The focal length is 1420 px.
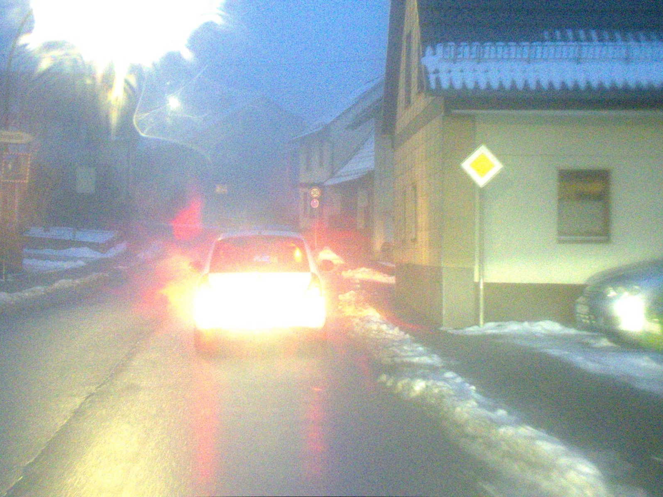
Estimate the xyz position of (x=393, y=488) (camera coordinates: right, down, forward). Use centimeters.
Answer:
(35, 136, 811)

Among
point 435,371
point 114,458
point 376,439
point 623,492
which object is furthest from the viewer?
point 435,371

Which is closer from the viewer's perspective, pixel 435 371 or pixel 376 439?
pixel 376 439

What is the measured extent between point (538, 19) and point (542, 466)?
1074cm

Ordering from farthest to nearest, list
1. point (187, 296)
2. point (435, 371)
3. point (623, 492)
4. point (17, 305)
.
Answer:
point (17, 305)
point (187, 296)
point (435, 371)
point (623, 492)

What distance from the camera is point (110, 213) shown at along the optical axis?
2951 inches

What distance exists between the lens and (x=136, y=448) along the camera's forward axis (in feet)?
31.6

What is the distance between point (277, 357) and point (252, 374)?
1.12ft

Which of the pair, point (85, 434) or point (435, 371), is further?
point (435, 371)

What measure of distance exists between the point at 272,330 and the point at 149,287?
1.46m

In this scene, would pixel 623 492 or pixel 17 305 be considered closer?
pixel 623 492

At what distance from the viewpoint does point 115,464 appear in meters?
9.08

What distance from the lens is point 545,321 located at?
18.7 m

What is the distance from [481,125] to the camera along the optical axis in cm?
1865

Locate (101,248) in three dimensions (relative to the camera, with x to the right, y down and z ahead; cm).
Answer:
(-908, 0, 5592)

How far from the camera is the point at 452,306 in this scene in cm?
1888

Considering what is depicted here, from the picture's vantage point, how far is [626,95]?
18581mm

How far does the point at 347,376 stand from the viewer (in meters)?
13.9

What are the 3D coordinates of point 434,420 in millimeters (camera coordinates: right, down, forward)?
(780, 1295, 10796)

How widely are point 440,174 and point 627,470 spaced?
1290 cm

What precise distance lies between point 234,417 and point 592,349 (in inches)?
165

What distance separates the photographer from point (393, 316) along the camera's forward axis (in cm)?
2171

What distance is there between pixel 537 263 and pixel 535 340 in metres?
1.10
